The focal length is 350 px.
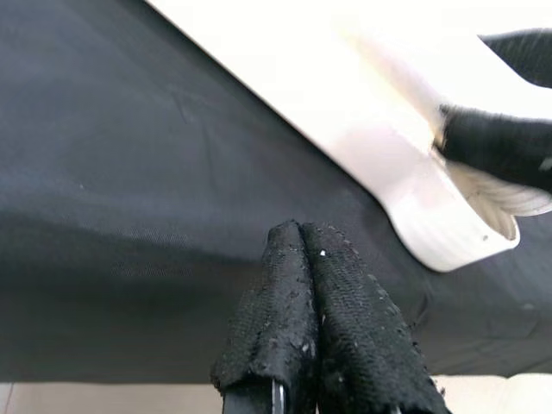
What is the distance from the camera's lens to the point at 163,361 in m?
0.114

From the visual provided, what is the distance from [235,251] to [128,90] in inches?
3.06

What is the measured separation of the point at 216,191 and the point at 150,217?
1.19 inches

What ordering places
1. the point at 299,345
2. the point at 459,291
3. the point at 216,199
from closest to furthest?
the point at 299,345, the point at 216,199, the point at 459,291

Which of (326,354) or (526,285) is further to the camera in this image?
(526,285)

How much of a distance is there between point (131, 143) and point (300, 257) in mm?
94

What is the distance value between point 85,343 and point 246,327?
0.068m

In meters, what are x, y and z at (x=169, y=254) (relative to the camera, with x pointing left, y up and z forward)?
(0.039, -0.016, 0.124)

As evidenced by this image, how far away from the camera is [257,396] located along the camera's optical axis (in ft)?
0.155

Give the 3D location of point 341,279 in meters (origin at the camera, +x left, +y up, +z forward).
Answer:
(-0.011, -0.012, 0.060)

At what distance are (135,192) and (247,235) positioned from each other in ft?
0.149

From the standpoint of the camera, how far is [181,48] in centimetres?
17.0

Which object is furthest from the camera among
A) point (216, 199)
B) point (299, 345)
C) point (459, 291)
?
point (459, 291)

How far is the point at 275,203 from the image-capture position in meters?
0.157

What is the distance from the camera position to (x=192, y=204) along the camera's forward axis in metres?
0.135

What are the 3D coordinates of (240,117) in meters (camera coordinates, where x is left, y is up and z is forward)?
(0.018, 0.043, 0.167)

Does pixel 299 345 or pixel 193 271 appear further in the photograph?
pixel 193 271

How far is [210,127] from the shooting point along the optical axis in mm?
156

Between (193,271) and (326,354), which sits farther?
(193,271)

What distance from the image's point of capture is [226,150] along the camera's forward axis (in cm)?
15.5

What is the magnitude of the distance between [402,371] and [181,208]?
0.338ft

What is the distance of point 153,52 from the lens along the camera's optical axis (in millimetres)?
159

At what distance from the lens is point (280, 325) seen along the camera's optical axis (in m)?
0.051
